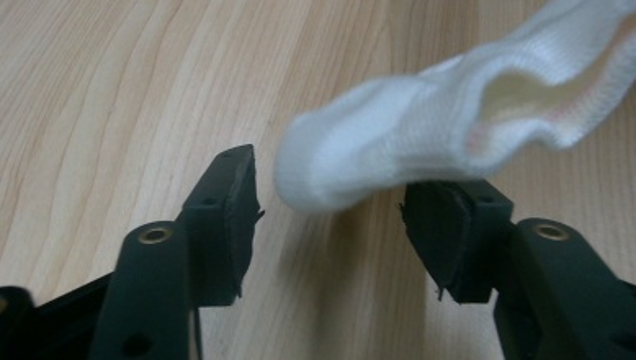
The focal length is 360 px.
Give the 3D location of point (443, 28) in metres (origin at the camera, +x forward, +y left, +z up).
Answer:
(0.153, -0.054, 0.065)

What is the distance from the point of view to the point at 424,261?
3.61 inches

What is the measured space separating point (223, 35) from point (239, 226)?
0.118 metres

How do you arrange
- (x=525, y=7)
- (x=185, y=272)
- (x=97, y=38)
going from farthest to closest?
(x=97, y=38) → (x=525, y=7) → (x=185, y=272)

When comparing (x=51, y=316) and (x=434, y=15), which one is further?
(x=434, y=15)

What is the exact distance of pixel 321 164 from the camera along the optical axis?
0.096m

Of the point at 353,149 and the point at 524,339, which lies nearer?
the point at 524,339

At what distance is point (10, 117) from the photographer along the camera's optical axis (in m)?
0.160

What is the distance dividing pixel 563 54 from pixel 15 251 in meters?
0.181

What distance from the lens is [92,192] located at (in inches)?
5.39

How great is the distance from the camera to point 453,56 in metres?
0.146

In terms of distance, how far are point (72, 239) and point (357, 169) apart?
111 millimetres

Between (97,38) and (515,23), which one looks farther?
(97,38)

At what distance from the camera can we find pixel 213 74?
0.157 meters

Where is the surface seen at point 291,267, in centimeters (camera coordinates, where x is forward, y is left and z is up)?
(11.5, 0.9, -2.8)

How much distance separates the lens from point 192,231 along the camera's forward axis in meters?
0.076

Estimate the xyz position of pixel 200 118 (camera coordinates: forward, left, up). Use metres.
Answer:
(0.147, 0.049, 0.026)

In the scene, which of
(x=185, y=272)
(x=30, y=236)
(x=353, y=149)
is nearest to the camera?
(x=185, y=272)

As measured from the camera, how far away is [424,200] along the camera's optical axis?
0.091m

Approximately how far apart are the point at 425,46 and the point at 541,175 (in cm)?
6.9

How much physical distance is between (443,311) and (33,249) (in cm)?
14.6

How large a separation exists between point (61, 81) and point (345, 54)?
136mm

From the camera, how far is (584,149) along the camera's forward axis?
122 millimetres
